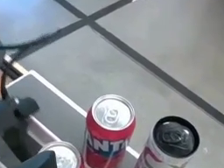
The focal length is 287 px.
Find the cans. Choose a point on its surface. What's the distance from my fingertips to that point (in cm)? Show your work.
Where the fingertips would meet: at (160, 167), depth ≈ 10.9 cm
Cans: at (110, 133), depth ≈ 35.2 cm
Ahead = object depth − fingertip depth = 35.2 − 10.9 = 24.3 cm
Right of the fingertips ≈ -3.8 cm
Down from the fingertips ≈ 0.0 cm
Straight-line distance = √(ahead² + right² + down²) = √(24.3² + (-3.8)² + 0.0²) = 24.6 cm
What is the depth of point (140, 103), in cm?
178.2
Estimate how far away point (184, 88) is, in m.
1.930
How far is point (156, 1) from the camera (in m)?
2.456
